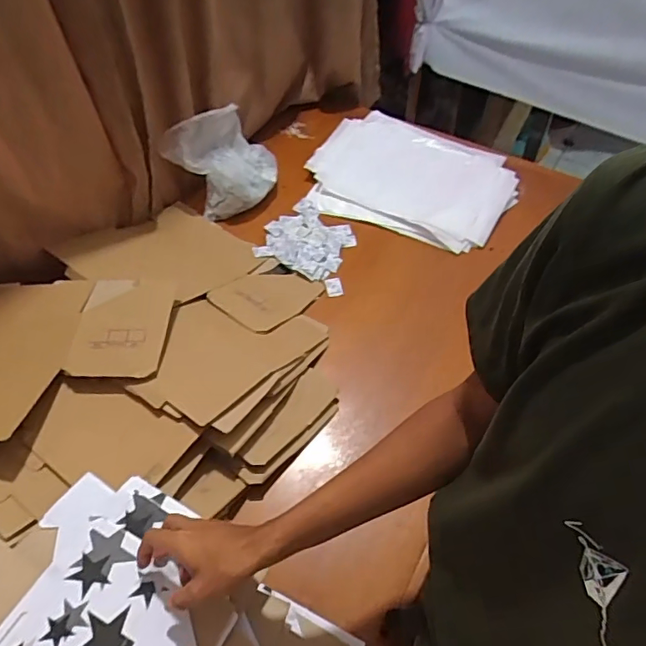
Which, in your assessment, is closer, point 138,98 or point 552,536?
point 552,536

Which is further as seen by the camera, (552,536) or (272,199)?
(272,199)

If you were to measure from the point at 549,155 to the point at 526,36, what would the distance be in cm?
134.7

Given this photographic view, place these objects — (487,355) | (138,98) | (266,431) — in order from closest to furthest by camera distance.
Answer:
(487,355) → (266,431) → (138,98)

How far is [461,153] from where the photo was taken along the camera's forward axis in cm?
120.4

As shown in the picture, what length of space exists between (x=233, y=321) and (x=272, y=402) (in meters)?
0.167

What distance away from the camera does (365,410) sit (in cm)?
84.3

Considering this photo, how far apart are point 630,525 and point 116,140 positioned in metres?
0.946

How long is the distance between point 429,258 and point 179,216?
0.524 m

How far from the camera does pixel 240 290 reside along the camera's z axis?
0.953 m

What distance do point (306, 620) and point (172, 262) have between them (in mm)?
621

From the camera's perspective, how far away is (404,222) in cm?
106.7

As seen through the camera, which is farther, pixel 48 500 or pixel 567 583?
pixel 48 500

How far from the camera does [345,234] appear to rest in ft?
3.533

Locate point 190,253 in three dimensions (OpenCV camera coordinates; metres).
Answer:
(-0.251, -0.132, 0.995)

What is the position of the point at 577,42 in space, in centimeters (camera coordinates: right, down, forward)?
(62.8, -69.4, 129.6)

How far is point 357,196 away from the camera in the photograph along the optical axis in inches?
44.36

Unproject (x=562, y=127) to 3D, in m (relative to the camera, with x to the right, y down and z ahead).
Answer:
(1.115, -0.910, 2.436)

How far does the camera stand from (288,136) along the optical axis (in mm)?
1270

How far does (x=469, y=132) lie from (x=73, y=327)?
1.950m

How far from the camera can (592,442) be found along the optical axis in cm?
26.2

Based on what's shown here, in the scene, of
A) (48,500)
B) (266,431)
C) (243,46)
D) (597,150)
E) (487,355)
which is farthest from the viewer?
(597,150)

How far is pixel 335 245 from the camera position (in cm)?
104.8
